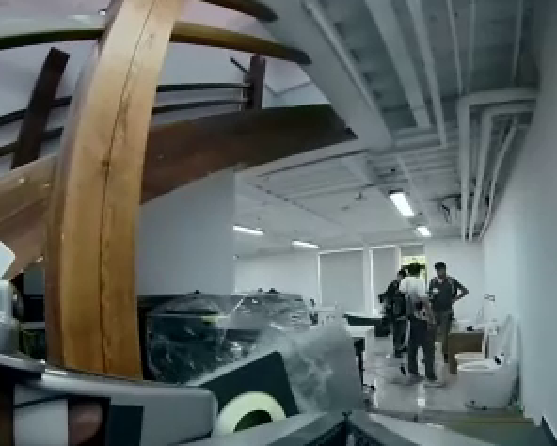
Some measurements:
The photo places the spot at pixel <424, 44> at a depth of 4.0 feet.
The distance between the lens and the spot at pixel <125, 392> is 0.3 feet.
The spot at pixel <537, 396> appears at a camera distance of 4.3 feet.
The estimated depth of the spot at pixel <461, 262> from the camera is 12.8 feet.
